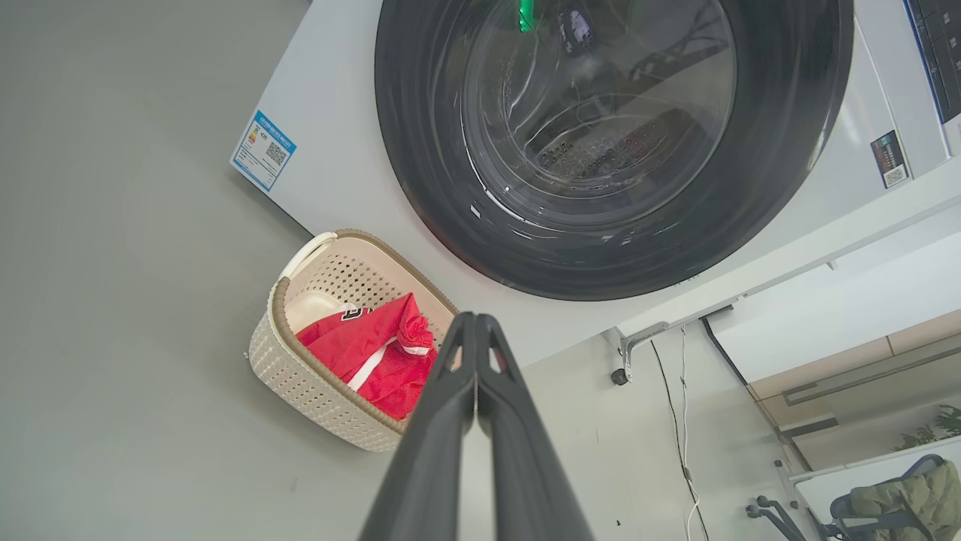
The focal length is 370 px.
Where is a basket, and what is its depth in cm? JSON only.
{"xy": [314, 384], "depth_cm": 38.8}
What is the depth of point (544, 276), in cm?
49.5
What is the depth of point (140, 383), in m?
0.367
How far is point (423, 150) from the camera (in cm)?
43.4
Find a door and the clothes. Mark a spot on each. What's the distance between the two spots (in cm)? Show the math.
Door: at (615, 248), depth ~ 46.3 cm
Clothes: at (375, 352), depth ~ 47.9 cm
Offset across the image ~ 33.6 cm
Depth offset = 47.9 - 46.3 = 1.6 cm
Straight-line distance = sqrt(offset across the image**2 + depth offset**2) = sqrt(33.6**2 + 1.6**2) = 33.6 cm
